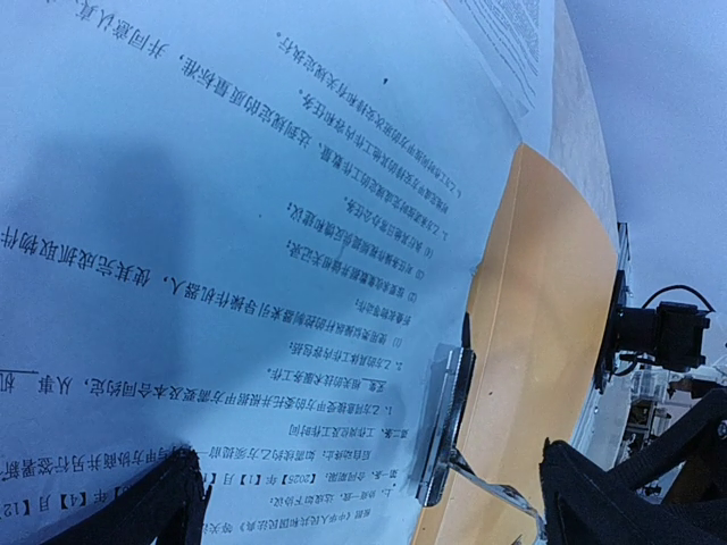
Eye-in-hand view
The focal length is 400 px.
Comparing pixel (362,531) with pixel (75,497), the object at greater depth is pixel (362,531).
The extra depth of pixel (295,167) over pixel (106,249) is 3.4 centimetres.
Looking through the camera, pixel (132,137) is about 7.3 centimetres away.
The actual distance between pixel (106,249) and pixel (132,137) is close to 2.4 centimetres.
Measured from the camera, the farther of pixel (419,513) and pixel (387,396) is pixel (419,513).
